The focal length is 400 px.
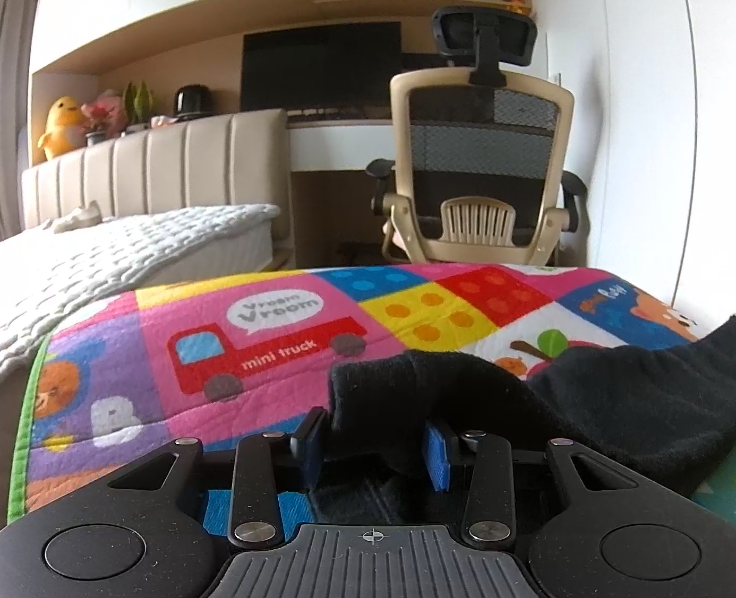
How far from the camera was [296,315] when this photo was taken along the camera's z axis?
368mm

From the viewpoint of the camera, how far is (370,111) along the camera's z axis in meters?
1.517

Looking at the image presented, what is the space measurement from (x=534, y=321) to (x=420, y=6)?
1.617 metres

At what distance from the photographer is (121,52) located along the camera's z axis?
4.754 feet

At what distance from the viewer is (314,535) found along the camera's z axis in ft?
0.192

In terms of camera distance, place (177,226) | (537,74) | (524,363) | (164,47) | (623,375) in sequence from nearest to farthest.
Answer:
(623,375), (524,363), (177,226), (537,74), (164,47)

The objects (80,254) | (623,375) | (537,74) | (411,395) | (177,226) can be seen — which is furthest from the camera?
(537,74)

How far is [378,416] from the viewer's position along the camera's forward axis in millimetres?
134

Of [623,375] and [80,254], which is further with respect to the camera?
[80,254]

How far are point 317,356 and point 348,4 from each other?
165.7 cm

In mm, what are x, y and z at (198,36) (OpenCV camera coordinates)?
(-821, -1289, 1504)

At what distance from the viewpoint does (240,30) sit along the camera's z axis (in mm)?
1517

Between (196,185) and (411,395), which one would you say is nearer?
(411,395)

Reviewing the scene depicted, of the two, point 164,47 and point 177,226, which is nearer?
point 177,226

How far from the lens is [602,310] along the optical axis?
39.6cm

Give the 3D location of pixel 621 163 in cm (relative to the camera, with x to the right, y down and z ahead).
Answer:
(59.4, -33.0, 76.4)

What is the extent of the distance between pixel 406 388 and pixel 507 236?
0.957 meters

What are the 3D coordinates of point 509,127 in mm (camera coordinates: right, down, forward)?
(359, -443, 911)

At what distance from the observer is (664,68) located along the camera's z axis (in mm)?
515

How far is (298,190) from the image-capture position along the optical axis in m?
1.448

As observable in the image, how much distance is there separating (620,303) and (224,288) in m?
0.456

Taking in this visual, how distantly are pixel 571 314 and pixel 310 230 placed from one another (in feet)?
4.299

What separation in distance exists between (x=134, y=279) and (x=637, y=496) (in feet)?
2.354
